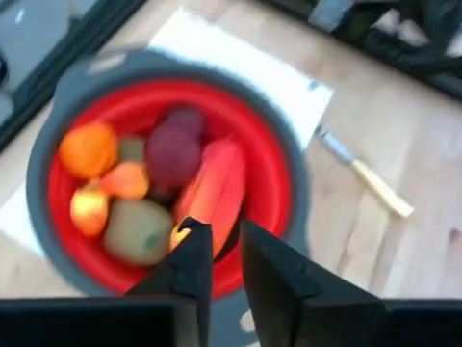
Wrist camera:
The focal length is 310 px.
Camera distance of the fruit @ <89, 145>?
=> around 9.3 inches
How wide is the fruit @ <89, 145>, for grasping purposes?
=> around 1.7 inches
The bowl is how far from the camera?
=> around 10.5 inches
